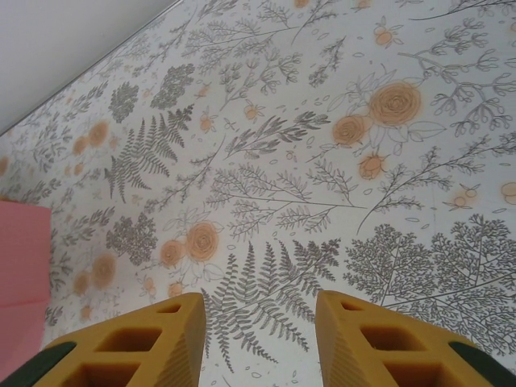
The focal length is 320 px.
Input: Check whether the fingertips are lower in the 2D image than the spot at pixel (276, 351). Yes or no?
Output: No.
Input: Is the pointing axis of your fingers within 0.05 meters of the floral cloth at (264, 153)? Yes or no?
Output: yes
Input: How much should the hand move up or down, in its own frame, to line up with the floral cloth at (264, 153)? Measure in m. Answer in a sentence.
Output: The up/down offset of the floral cloth at (264, 153) from the tool axis, in the gripper's frame, is 0.030 meters down.
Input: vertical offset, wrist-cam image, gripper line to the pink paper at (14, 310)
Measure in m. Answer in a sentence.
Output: In the eye-in-hand camera, the up/down gap between the gripper's aim and the pink paper at (14, 310) is 0.217 meters down.
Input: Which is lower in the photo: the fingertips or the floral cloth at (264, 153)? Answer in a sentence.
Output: The fingertips are lower in the photo.
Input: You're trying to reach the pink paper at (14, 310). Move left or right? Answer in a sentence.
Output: To center on the pink paper at (14, 310), the arm must translate left.
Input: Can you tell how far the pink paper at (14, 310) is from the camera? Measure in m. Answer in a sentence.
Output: The photo places the pink paper at (14, 310) at a depth of 0.371 meters.
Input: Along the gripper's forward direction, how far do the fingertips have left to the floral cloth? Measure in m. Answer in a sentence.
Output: The axial distance from the jaws to the floral cloth is 0.225 meters.
